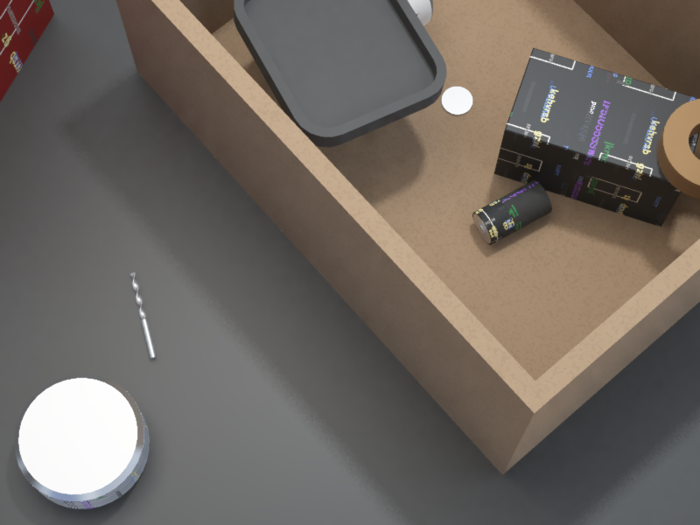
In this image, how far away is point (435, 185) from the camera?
3.316 ft

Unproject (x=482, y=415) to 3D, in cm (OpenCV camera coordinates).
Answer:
(8.3, 9.6, 87.9)

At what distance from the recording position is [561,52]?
3.437ft

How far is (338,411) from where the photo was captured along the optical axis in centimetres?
95.6

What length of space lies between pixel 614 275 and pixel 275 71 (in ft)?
0.91

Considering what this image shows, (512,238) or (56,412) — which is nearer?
(56,412)

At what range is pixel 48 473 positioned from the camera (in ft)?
2.97

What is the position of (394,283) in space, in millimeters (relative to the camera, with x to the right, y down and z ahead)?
(27, 13, 844)

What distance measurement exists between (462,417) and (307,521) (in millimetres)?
123

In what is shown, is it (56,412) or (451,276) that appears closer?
(56,412)

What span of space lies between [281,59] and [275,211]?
106mm

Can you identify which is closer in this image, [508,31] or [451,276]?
[451,276]

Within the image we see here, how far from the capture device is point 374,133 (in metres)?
1.02

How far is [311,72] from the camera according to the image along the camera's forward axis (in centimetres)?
94.6

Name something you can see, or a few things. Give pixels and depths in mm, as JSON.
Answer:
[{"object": "box", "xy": [591, 136], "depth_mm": 942}]

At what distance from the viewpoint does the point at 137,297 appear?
98.0 cm

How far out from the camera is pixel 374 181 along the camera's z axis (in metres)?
1.01

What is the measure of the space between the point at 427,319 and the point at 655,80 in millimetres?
321
